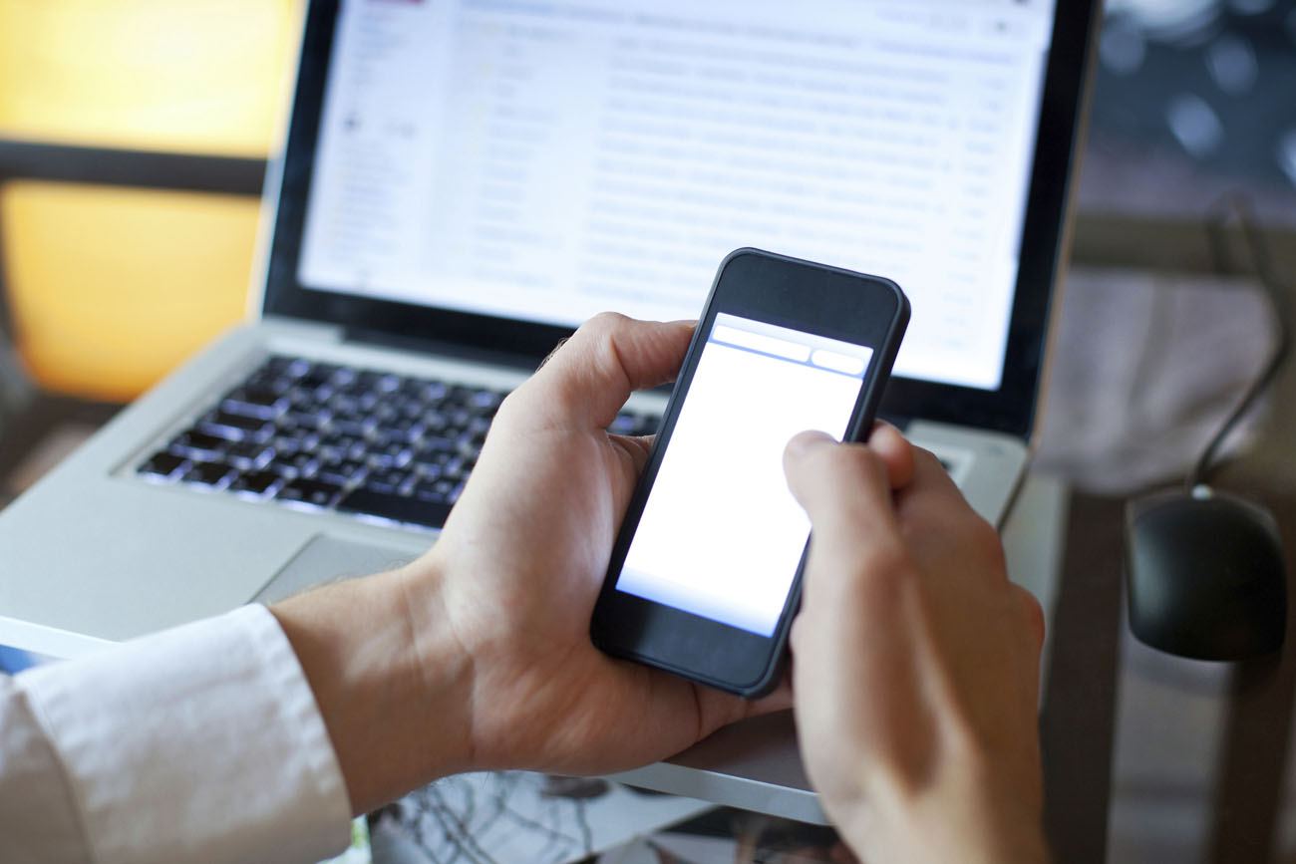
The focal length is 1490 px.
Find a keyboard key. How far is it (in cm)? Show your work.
Pixel: (396, 508)
Edge pixels: (338, 501), (449, 514)
Apparent size = √((449 - 338)² + (514 - 501)²) = 112 px
Actual size ≈ 3.7 cm
Depth = focal length × actual size / apparent size = 1490 × 3.7 / 112 = 49.2 cm
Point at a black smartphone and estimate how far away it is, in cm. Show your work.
Pixel: (734, 466)
Edge pixels: (664, 669), (819, 264)
Apparent size = √((819 - 664)² + (669 - 264)²) = 434 px
Actual size ≈ 12.4 cm
Depth = focal length × actual size / apparent size = 1490 × 12.4 / 434 = 42.6 cm
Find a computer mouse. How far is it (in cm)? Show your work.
Pixel: (1204, 575)
Edge pixels: (1148, 497), (1261, 653)
Apparent size = √((1261 - 1148)² + (653 - 497)²) = 193 px
Actual size ≈ 6.1 cm
Depth = focal length × actual size / apparent size = 1490 × 6.1 / 193 = 47.1 cm
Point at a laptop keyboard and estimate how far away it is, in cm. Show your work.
Pixel: (342, 440)
Edge pixels: (137, 471), (653, 429)
Apparent size = √((653 - 137)² + (471 - 429)²) = 518 px
Actual size ≈ 18.9 cm
Depth = focal length × actual size / apparent size = 1490 × 18.9 / 518 = 54.4 cm
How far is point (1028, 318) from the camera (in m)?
0.53
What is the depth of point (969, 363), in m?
0.54
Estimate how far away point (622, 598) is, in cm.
42.5
